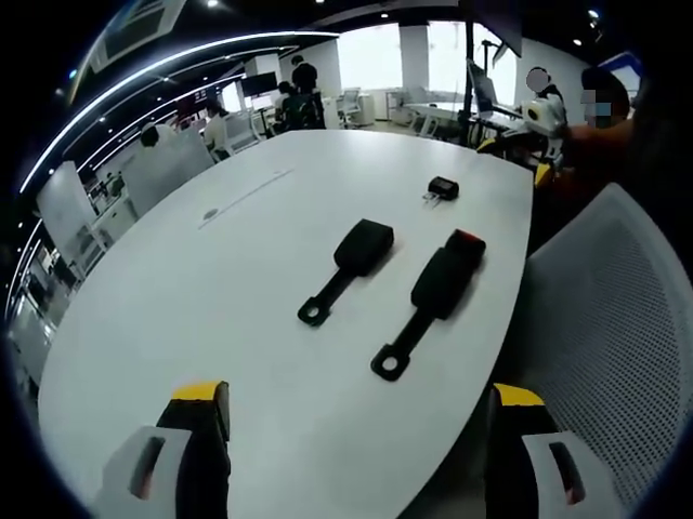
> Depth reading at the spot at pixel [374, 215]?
~0.357 m
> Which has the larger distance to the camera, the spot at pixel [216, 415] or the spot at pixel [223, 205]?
The spot at pixel [223, 205]
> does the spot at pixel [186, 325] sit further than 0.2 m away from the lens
Yes
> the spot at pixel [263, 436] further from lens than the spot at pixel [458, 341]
No
